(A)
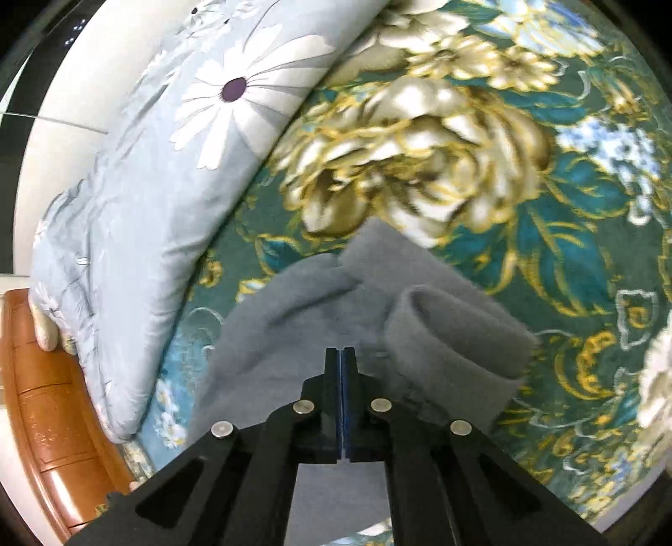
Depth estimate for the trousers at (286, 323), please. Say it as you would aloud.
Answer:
one hundred ninety millimetres
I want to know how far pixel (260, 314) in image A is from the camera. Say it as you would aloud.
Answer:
one hundred ninety-one millimetres
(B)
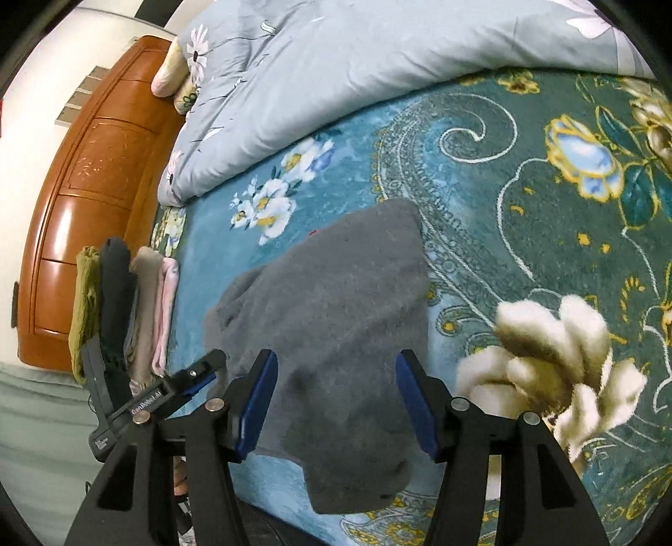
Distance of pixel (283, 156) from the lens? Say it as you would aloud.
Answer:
three hundred thirty-seven millimetres
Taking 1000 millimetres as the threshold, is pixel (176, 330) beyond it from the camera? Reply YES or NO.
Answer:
NO
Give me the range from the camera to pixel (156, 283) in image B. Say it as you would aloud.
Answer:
five hundred sixteen millimetres
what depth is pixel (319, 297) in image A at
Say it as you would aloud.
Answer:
one hundred seventy-eight millimetres
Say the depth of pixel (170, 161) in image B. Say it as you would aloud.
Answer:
five hundred sixty millimetres
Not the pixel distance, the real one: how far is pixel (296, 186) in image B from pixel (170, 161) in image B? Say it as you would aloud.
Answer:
five hundred forty-three millimetres
